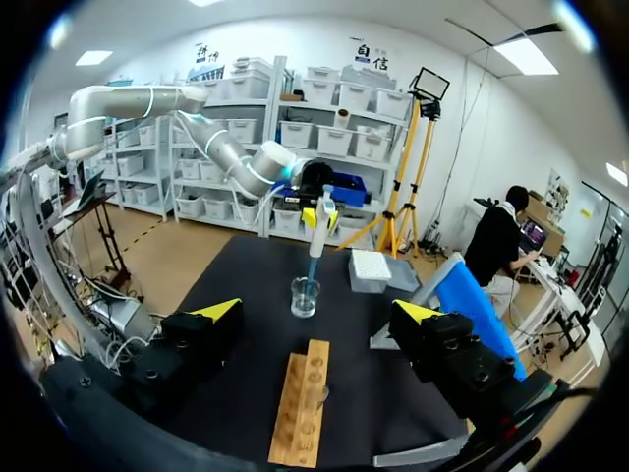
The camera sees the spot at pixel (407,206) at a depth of 192 centimeters.
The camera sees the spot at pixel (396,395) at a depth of 29 centimeters.
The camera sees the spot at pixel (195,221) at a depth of 221 centimeters.
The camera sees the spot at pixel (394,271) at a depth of 63 centimeters.
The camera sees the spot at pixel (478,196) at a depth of 217 centimeters.
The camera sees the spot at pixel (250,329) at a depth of 41 centimeters.
